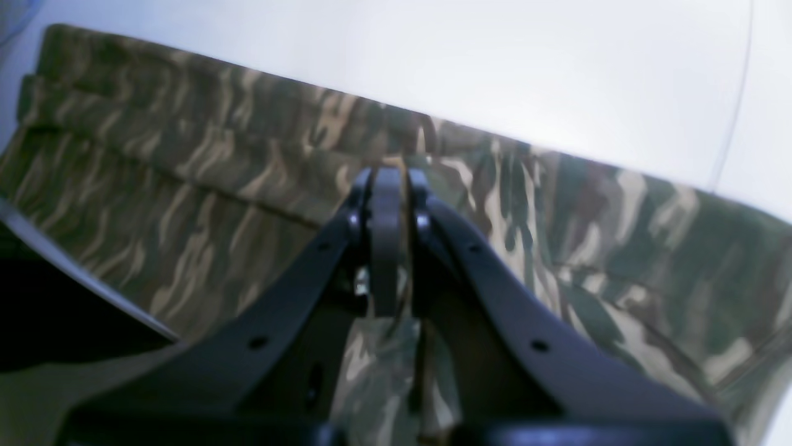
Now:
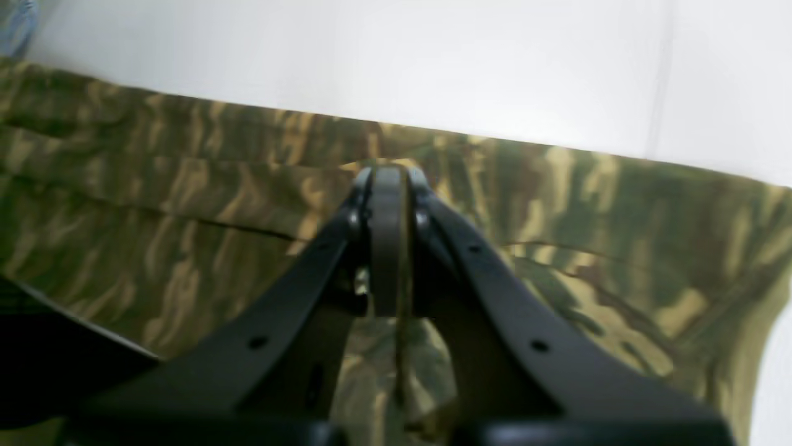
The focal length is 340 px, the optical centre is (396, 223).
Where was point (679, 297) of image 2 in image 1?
[730, 346]
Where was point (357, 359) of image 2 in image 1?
[372, 360]
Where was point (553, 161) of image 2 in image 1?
[623, 186]
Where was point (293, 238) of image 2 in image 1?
[318, 227]
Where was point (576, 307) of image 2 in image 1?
[619, 342]
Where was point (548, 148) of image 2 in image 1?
[619, 172]
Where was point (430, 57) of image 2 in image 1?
[491, 51]
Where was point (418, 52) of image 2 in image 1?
[478, 44]
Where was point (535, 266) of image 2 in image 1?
[583, 293]
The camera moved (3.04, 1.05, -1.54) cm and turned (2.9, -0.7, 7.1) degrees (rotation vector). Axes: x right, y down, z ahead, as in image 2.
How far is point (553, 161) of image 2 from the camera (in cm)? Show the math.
Match in image 1: (623, 186)
Lens distortion: small
Without the rotation = (623, 186) rotated by (-2.9, 0.7, -7.1) degrees = (622, 175)
Shift in x = 622 - 553 = 69 px
Pixels from centre = 622 - 396 = 226 px
Depth = (focal length · move right - pixels from centre · move ahead) / shift = (340 · 3.04 - 226 · (-1.54)) / 69 = (1033.6 - (-348.04)) / 69 = 1381.64 / 69 = 20.0 cm
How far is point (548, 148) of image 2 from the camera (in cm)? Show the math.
Match in image 1: (619, 172)
Lens distortion: small
Without the rotation = (619, 172) rotated by (-2.9, 0.7, -7.1) degrees = (616, 162)
Shift in x = 616 - 548 = 68 px
Pixels from centre = 616 - 396 = 220 px
Depth = (focal length · move right - pixels from centre · move ahead) / shift = (340 · 3.04 - 220 · (-1.54)) / 68 = (1033.6 - (-338.8)) / 68 = 1372.4 / 68 = 20.2 cm
